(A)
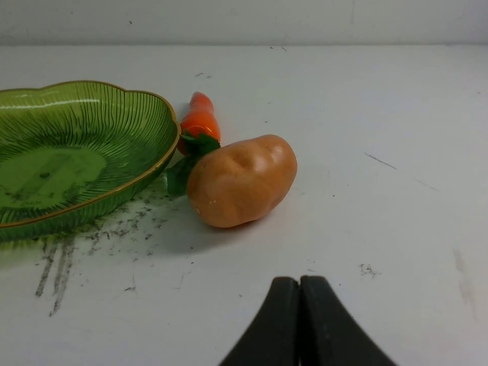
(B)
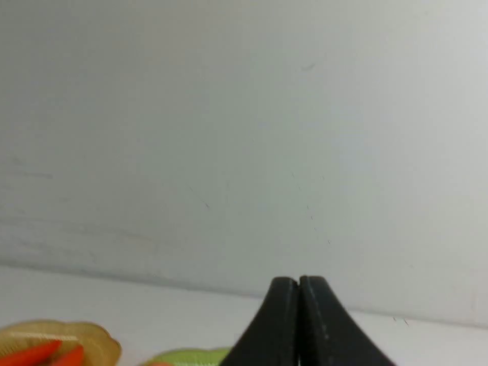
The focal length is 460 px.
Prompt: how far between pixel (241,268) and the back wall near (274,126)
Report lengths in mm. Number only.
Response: 252

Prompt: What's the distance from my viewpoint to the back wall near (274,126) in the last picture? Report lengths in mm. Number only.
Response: 682

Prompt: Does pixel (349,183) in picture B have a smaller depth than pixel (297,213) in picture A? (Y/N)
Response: N

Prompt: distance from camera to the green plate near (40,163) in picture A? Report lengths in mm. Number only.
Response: 457

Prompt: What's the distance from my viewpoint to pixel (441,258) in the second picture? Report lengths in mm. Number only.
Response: 684

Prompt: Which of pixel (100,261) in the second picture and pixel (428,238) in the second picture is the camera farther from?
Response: pixel (100,261) in the second picture

